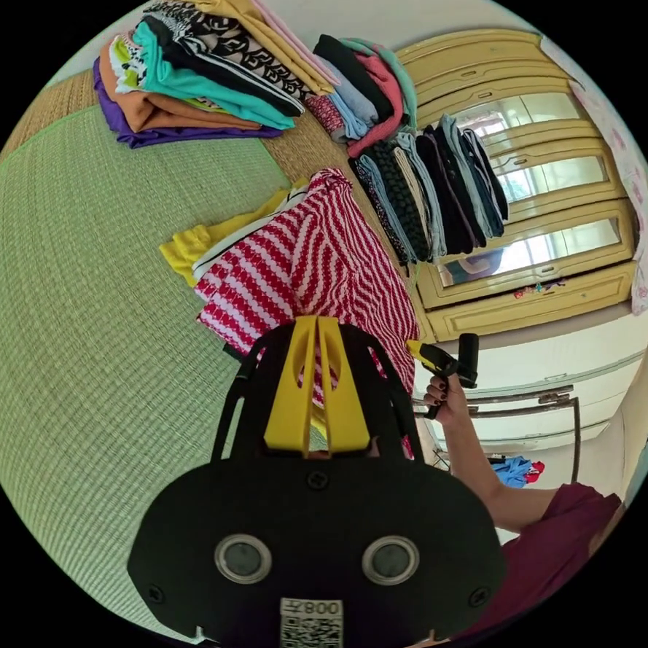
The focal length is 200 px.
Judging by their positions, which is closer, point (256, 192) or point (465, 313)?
point (256, 192)

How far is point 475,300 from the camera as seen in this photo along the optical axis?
47.64 inches

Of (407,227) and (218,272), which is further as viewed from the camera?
(407,227)

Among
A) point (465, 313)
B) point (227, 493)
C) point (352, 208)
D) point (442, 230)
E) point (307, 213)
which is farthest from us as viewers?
point (465, 313)

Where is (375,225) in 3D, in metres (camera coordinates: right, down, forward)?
(0.173, -0.328, 0.634)

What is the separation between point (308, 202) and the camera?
244mm

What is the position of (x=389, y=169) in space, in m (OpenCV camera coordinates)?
(0.232, -0.535, 0.578)

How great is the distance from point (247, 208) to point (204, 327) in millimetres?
205

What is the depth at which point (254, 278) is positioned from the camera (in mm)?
183

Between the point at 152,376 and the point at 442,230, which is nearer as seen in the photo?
the point at 152,376

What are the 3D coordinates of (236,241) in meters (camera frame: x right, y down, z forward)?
(-0.088, -0.084, 0.188)

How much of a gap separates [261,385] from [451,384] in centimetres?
35.3

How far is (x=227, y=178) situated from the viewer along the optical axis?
0.268m

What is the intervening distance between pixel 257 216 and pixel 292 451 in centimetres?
31.2

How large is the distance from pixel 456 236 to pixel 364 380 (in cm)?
80.8

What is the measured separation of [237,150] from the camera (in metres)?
0.287

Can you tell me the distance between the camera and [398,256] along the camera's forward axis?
0.715 m

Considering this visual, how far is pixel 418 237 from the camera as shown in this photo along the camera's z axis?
65.6 centimetres

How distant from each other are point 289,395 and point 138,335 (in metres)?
0.197

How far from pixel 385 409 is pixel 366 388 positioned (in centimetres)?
1.2

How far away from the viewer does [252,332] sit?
18.8 cm

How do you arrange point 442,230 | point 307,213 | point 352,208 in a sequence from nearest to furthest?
point 307,213, point 352,208, point 442,230

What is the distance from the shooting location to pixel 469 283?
1.178 metres
